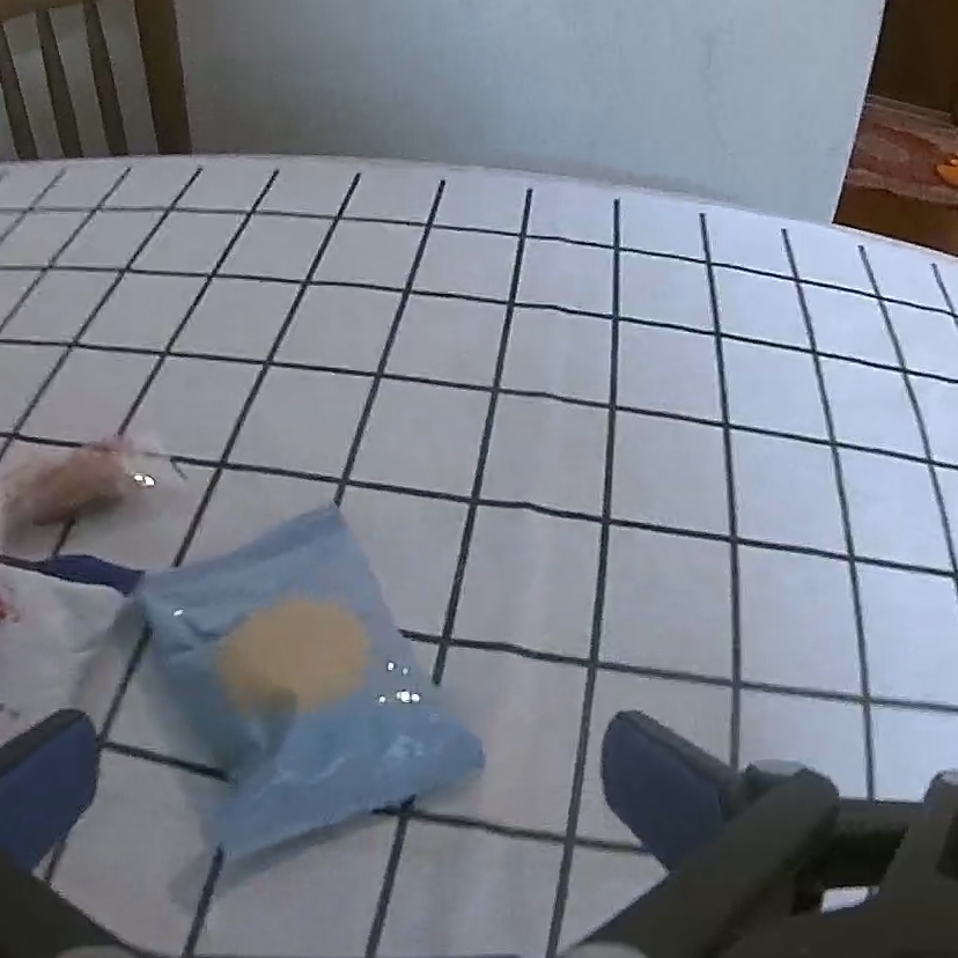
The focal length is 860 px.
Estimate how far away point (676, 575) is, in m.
0.224
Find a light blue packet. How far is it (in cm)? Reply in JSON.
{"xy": [280, 653], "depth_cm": 19.6}
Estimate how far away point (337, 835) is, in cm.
18.5
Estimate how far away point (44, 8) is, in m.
0.750
